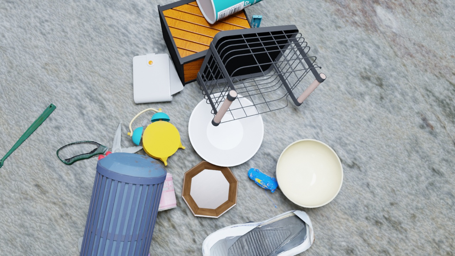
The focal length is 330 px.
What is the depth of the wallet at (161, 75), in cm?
77.3
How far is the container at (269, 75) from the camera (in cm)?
69.7
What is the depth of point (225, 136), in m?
0.750
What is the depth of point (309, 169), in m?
0.709
